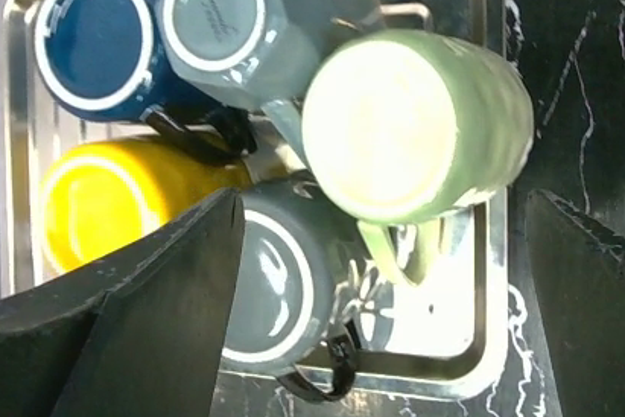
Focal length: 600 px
Operator: If a printed copy of the photo were rotated by 180 degrees once, where would the dark blue mug seen at 99,50 be, right or left?
Robot: right
Operator: Does a band rising from the image's bottom edge touch the yellow mug seen at 108,192 before it touches the dark blue mug seen at 99,50?
Robot: yes
